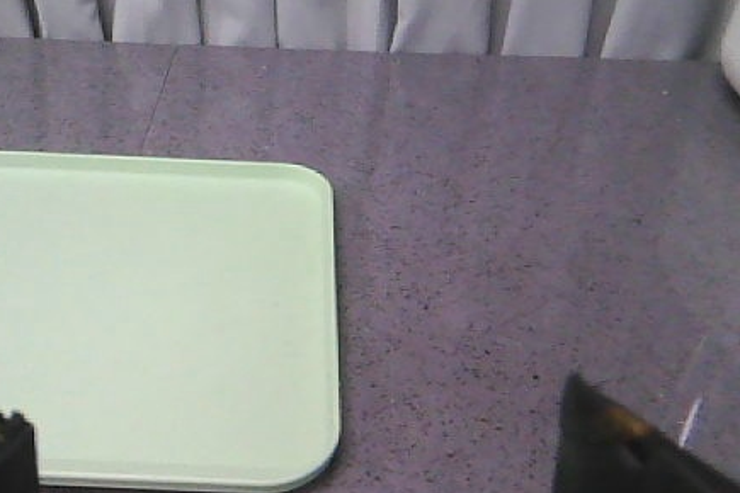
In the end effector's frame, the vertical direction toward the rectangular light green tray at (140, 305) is down.
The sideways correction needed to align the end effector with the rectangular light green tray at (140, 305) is 7.7 cm left.
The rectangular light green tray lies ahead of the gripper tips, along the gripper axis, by 31.2 cm.
